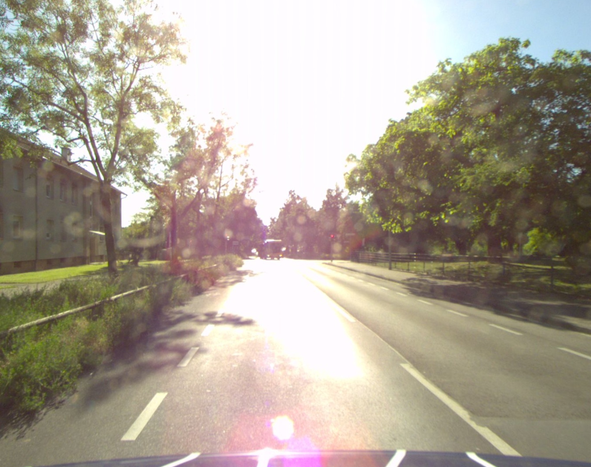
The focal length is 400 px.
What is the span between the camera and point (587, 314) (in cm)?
1004

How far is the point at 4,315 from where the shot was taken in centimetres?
612

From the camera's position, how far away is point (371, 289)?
16.7m

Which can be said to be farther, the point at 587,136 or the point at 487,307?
the point at 587,136

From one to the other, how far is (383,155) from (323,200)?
58.2m

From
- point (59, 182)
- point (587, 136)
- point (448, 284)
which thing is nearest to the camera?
point (587, 136)

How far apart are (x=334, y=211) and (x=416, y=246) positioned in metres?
44.8

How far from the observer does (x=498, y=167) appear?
13.3 meters

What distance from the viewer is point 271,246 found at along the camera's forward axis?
71018mm

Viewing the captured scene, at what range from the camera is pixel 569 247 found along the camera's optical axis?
44.5 ft

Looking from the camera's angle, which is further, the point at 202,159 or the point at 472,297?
the point at 202,159

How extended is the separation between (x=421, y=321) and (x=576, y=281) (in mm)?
8293

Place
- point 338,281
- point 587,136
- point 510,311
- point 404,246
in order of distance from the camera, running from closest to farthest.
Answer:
1. point 510,311
2. point 587,136
3. point 338,281
4. point 404,246

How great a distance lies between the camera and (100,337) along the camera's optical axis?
6104 mm

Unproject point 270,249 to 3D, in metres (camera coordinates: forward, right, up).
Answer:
(60.41, -4.06, -2.50)

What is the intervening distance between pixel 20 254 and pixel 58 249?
15.1 ft

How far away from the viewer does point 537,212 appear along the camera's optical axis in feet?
41.1

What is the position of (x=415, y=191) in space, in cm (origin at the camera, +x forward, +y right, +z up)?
(2284, 649, 227)

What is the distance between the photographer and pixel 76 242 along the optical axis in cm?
2942

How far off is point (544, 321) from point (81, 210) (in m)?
31.1

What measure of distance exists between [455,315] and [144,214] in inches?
2712

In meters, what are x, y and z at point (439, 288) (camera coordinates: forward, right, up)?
(16.54, 5.72, -2.23)

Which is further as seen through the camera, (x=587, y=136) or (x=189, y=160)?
(x=189, y=160)
